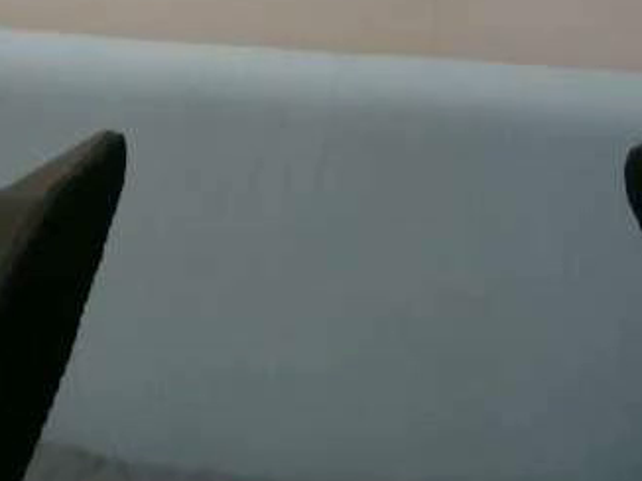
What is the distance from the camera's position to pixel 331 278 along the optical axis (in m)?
0.41

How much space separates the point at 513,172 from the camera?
1.279 ft

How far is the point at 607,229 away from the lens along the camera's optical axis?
395 mm

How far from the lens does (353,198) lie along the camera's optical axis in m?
0.40

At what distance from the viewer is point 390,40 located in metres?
0.46

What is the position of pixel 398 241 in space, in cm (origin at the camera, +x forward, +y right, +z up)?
(40.2, 4.9, 0.0)

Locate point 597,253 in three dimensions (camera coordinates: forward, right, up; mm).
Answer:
(398, 172, -6)

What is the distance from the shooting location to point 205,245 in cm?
40.7

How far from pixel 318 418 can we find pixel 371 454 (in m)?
0.04

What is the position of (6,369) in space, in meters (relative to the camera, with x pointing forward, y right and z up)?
(0.089, -0.043, -0.013)

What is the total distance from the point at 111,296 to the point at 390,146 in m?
0.20

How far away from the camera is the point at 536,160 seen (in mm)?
388

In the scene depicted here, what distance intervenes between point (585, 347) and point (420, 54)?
0.613 ft

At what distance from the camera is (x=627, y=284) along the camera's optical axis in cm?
40.1

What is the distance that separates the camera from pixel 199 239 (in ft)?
1.33

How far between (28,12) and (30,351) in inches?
17.17

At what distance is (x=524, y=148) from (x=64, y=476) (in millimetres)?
352

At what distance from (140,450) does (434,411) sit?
198 millimetres
